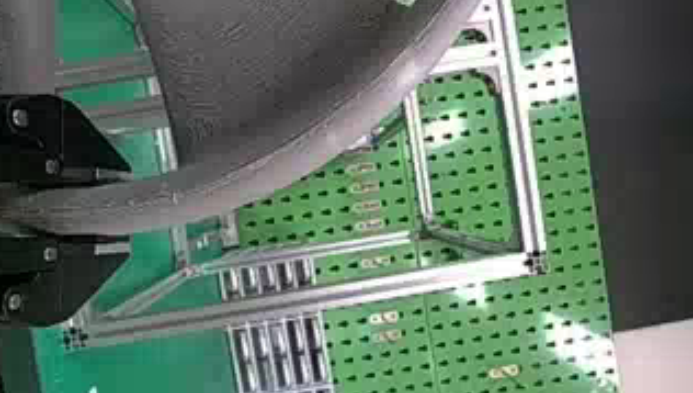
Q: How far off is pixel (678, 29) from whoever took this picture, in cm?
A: It's roughly 141.7 cm from the lens.
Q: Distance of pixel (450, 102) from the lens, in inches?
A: About 50.6 in from the camera.
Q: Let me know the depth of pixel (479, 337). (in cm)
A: Looks like 129.3 cm.
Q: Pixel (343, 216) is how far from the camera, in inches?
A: About 49.6 in from the camera.
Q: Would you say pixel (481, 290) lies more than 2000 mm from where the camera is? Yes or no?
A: no
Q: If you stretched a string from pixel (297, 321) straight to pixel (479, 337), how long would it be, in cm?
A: About 52.3 cm, straight-line.
